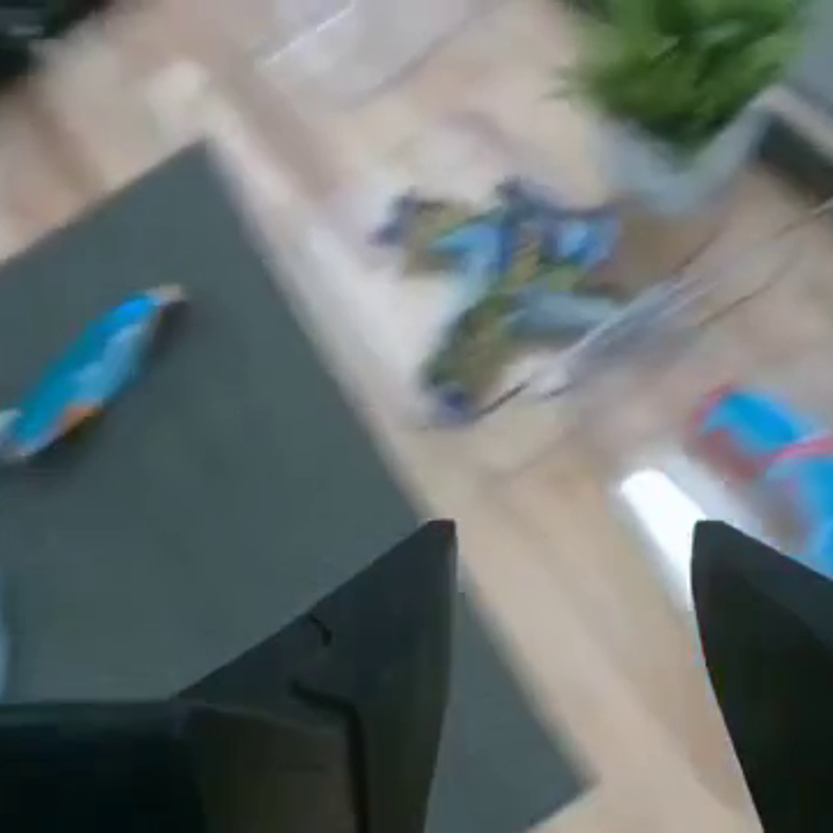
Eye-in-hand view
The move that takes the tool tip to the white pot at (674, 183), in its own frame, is 7.6 centimetres to the right, 3.5 centimetres up and 31.2 centimetres forward.
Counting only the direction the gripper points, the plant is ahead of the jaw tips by 26.3 centimetres.
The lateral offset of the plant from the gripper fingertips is 6.3 centimetres to the right.
